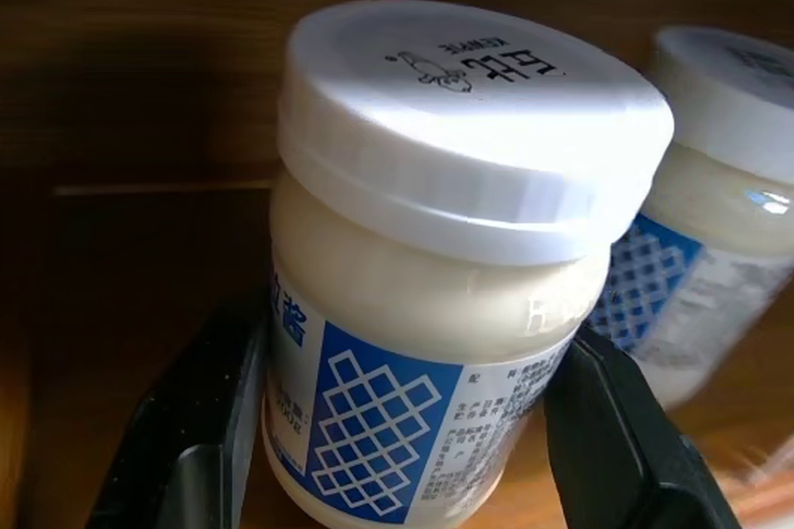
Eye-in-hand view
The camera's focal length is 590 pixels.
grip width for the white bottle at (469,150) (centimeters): 4.4
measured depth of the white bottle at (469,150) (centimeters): 6.0
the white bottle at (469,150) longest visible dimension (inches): 3.7
